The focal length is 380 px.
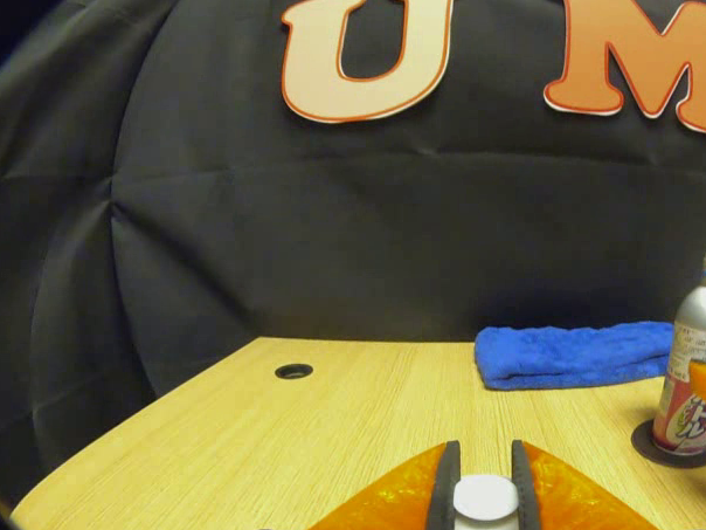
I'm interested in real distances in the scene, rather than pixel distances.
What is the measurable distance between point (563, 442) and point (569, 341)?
24.3cm

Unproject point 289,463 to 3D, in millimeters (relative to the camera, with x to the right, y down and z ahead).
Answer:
(-71, 192, 289)

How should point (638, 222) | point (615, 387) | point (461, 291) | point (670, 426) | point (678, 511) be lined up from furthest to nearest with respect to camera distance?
point (461, 291)
point (638, 222)
point (615, 387)
point (670, 426)
point (678, 511)

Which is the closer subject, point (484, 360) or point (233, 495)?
point (233, 495)

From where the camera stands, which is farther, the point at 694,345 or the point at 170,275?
the point at 170,275

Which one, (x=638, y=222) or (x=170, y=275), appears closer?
(x=638, y=222)

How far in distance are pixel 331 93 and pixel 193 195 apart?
11.58 inches

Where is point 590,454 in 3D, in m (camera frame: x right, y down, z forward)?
(0.193, 0.190, 0.235)

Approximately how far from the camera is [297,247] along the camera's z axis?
60.6cm

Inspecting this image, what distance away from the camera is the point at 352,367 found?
0.527 m

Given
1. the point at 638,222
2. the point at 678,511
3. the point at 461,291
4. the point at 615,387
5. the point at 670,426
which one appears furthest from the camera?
the point at 461,291

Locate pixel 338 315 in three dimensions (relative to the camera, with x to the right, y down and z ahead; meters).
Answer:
(-0.027, 0.095, 0.632)

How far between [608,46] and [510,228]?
375mm

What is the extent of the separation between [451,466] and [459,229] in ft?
1.523

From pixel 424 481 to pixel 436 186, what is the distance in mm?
485

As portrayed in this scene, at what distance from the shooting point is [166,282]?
642 mm

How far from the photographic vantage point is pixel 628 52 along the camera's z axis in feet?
1.192

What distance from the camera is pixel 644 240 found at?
42.0 centimetres

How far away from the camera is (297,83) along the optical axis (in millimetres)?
537

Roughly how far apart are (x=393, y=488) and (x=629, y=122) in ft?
1.877

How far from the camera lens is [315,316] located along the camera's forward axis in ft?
2.102

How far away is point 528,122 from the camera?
0.459 metres

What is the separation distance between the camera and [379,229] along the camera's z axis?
0.570m
